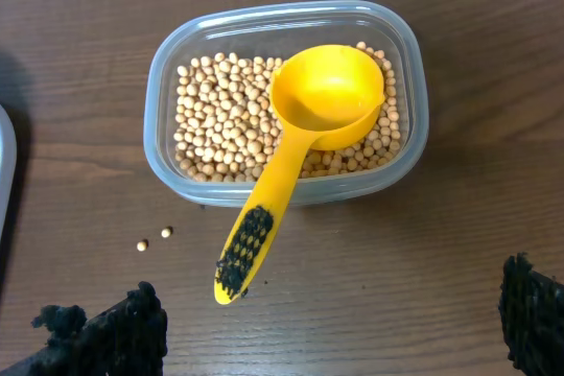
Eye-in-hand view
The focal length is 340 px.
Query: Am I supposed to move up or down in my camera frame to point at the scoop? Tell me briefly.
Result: I'd say up.
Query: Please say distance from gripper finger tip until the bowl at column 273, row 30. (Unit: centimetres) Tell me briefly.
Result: My estimate: 17.9cm.
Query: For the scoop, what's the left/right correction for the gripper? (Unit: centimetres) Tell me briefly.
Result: 0.3cm right, approximately.
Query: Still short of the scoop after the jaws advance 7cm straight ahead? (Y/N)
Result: Y
